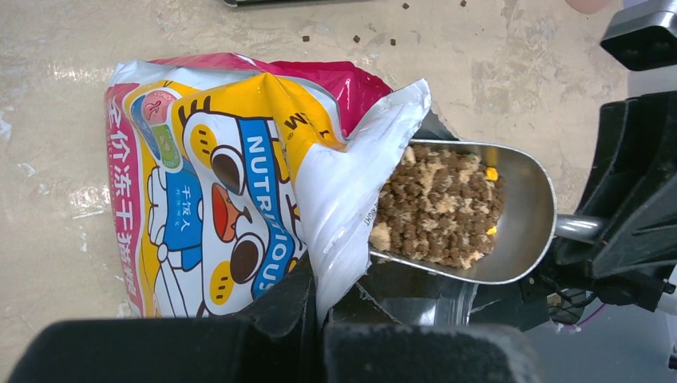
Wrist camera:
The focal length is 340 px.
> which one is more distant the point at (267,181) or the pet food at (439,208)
pet food at (439,208)
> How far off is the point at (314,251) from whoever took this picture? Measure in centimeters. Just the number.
9.9
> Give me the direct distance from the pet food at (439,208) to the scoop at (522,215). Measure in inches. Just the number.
2.5
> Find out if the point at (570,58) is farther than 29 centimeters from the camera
yep
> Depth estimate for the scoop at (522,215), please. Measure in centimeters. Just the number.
21.6
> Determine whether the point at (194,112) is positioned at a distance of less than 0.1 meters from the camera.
nope
